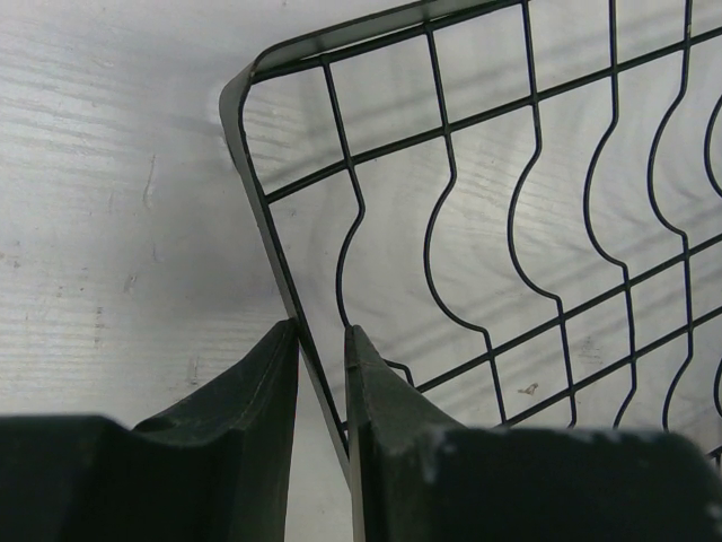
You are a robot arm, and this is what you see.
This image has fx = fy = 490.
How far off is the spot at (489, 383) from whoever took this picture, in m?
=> 0.234m
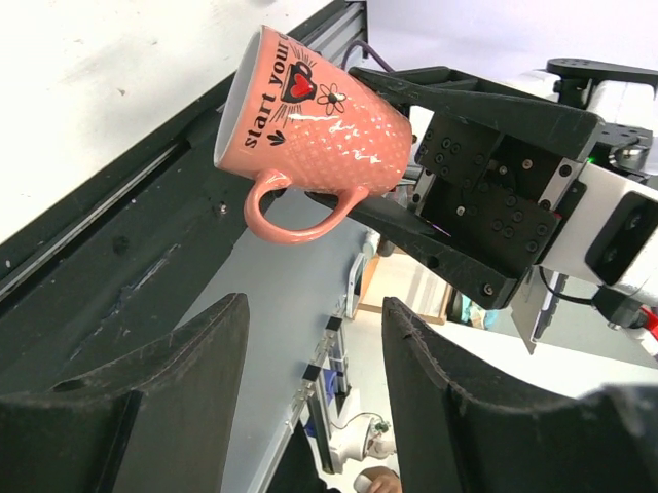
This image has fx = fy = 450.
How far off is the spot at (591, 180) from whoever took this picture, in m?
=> 0.224m
